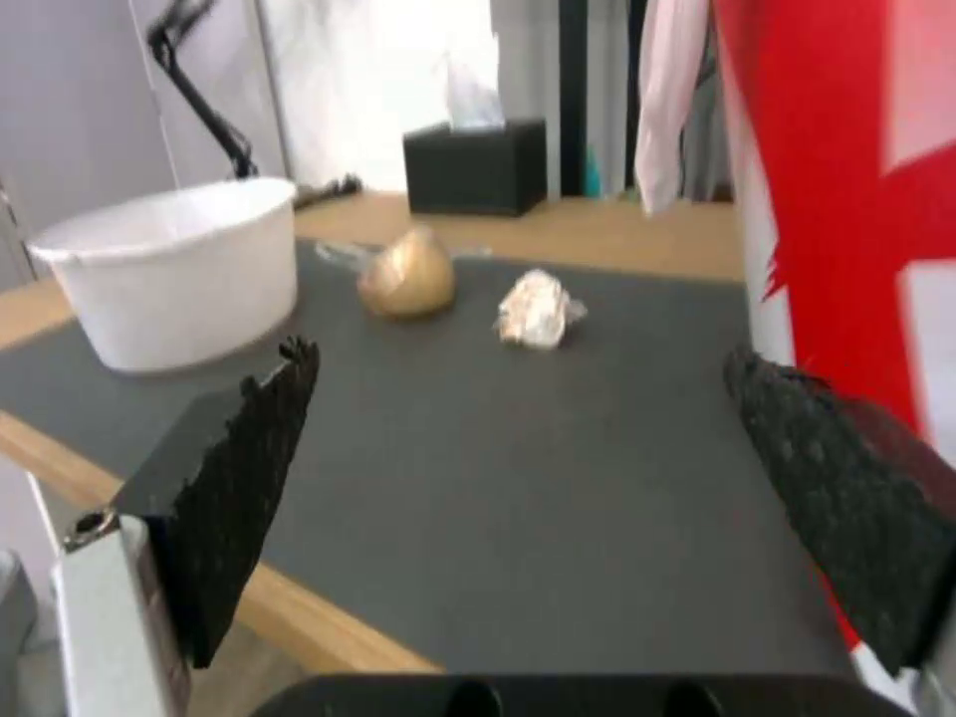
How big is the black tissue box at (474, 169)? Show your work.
Actual size: about 22.7 cm
Endpoints: (406, 172), (546, 167)
Apparent size = sqrt((546 - 406)^2 + (172 - 167)^2) = 140 px
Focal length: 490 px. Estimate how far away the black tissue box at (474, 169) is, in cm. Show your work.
Distance = focal length * actual size / apparent size = 490 * 22.7 / 140 = 79.5 cm
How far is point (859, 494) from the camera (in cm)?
8.0
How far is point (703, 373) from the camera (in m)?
0.353
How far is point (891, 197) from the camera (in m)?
0.129
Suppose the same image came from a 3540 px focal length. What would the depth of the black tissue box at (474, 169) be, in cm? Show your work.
Distance = focal length * actual size / apparent size = 3540 * 22.7 / 140 = 574.0 cm
